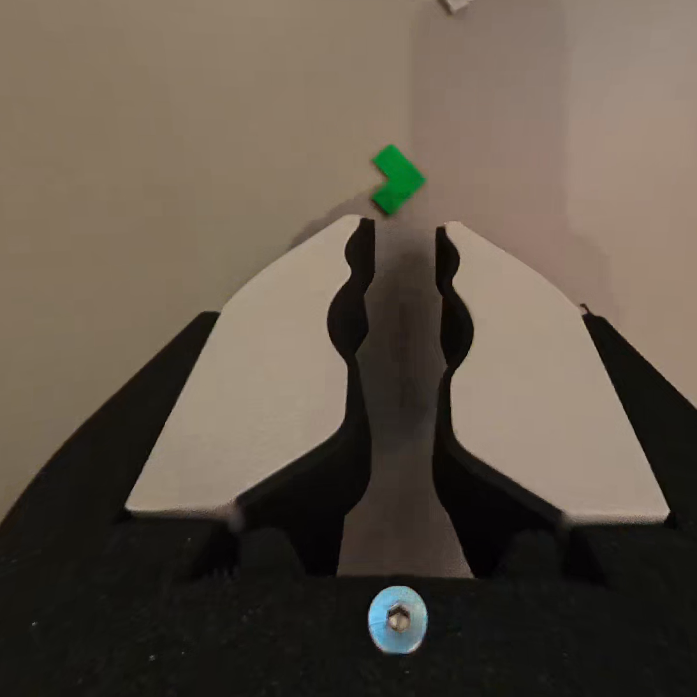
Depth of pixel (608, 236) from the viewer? Approximately 149 millimeters.
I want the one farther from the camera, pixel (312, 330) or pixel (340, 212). Pixel (340, 212).
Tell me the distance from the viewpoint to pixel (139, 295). Approximately 164 millimeters.
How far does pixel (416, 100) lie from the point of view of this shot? Approximately 149 millimeters.
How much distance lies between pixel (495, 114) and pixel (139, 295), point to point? Approximately 123 millimeters.
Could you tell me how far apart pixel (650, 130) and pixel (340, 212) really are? Approximately 101 millimeters.
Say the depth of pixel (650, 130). Approximately 143 millimeters.
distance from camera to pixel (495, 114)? Approximately 147 millimeters.
